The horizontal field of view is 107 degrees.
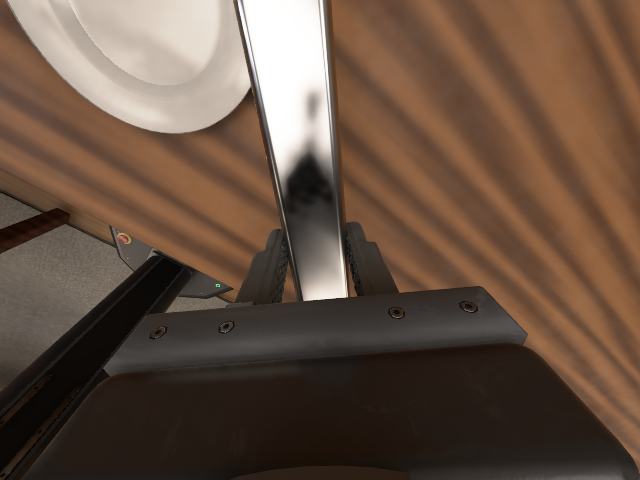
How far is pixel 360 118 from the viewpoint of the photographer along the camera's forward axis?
26.1 centimetres

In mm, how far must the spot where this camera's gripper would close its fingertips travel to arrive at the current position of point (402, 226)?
201

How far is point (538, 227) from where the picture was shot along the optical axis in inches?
13.04

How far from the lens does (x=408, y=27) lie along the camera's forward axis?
22.5cm

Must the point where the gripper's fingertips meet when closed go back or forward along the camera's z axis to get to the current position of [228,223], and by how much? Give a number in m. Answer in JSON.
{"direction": "forward", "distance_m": 0.155}

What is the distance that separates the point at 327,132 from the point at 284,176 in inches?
1.22

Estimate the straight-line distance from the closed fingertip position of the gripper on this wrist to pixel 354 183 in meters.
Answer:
0.156

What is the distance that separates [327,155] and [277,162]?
0.026m

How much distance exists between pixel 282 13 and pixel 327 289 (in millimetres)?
143

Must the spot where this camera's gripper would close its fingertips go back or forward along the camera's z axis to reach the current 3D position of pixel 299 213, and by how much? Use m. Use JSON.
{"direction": "back", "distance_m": 0.028}

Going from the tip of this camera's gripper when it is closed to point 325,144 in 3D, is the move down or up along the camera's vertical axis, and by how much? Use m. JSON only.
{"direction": "up", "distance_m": 0.046}

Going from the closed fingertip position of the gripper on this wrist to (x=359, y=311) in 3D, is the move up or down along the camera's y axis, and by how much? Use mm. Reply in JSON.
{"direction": "down", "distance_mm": 23}

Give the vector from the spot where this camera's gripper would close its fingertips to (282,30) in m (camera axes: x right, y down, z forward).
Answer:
(-0.013, -0.084, -0.067)

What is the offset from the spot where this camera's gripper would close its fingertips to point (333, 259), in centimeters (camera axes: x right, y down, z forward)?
(1.1, 1.4, -1.3)

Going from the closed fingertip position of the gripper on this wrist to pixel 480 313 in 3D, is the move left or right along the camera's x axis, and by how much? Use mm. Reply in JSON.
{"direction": "right", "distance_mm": 47}

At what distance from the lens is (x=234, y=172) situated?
0.287 metres

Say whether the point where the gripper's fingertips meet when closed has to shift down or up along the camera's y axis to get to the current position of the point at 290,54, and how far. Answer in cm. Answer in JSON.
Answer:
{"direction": "up", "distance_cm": 7.8}

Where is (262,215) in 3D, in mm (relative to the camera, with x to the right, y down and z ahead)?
(-76, -33, 315)

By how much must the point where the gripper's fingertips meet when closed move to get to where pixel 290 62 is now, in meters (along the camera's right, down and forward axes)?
(-0.010, -0.075, -0.062)

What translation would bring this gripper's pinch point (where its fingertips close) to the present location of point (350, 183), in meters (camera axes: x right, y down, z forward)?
(0.041, -0.069, 0.132)
